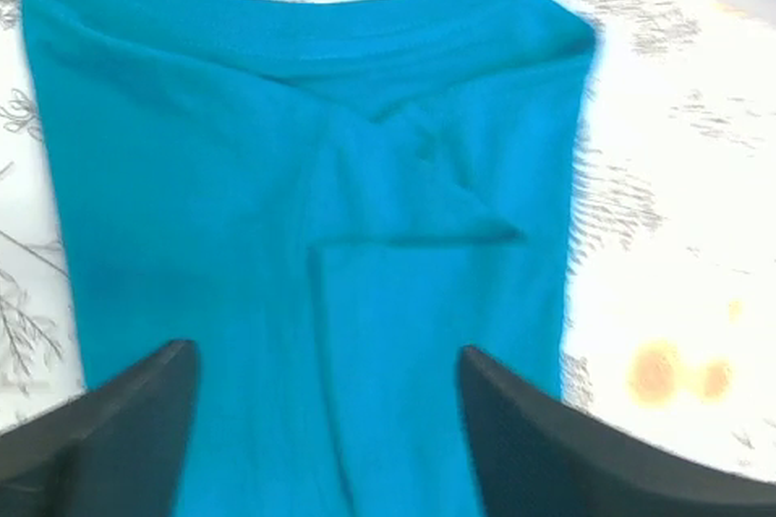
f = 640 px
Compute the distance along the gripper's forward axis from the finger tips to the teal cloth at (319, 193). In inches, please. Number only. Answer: 4.0
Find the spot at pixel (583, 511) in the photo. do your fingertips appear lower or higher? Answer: higher
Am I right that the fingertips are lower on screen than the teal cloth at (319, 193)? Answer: yes
